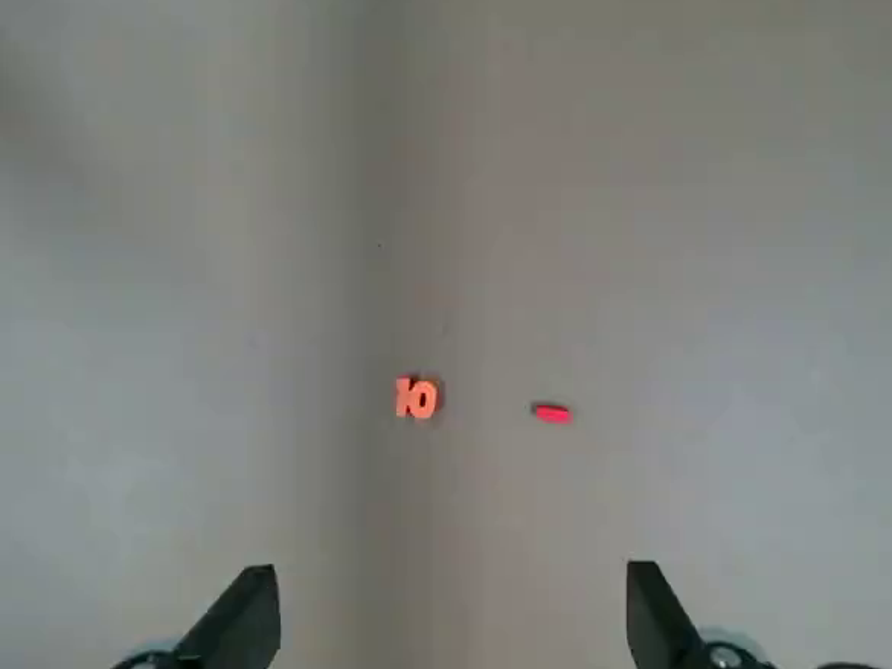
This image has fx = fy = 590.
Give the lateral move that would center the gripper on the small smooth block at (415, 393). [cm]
6.6 centimetres to the left

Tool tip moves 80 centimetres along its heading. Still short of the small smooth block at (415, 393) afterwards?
no

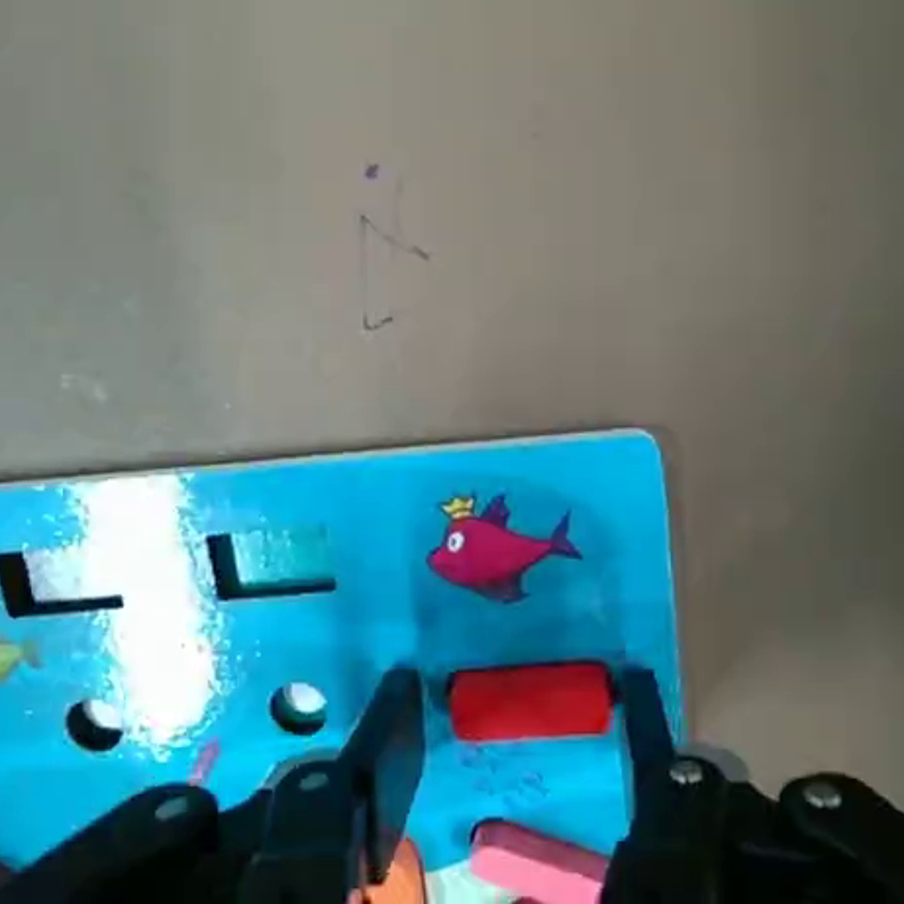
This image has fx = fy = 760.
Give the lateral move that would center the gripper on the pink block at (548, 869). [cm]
0.5 centimetres to the right

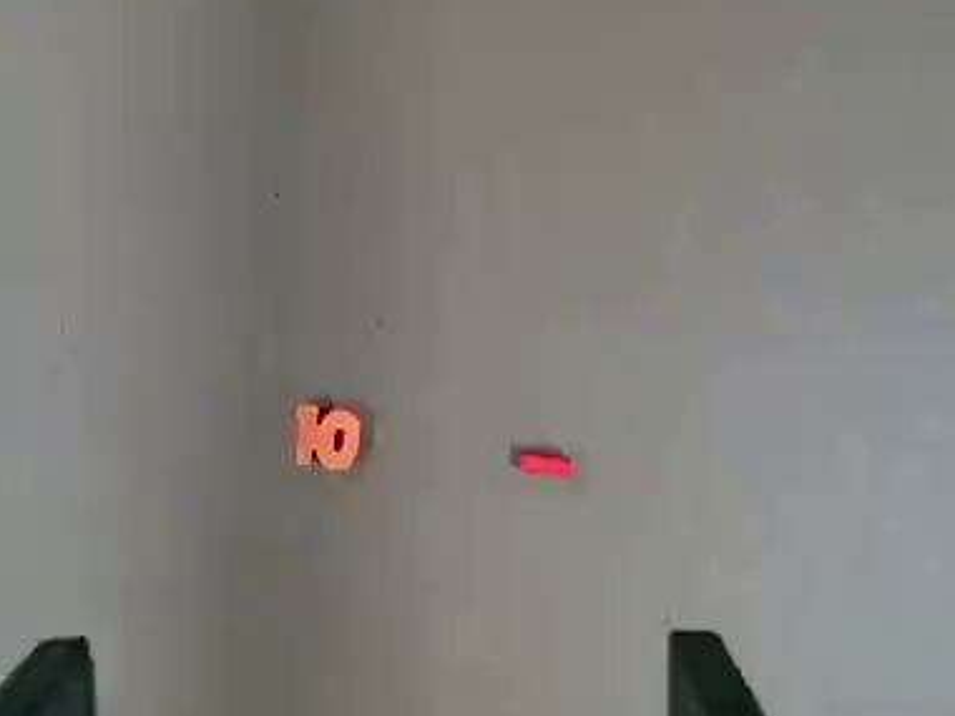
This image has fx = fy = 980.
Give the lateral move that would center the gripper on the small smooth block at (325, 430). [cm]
6.5 centimetres to the left

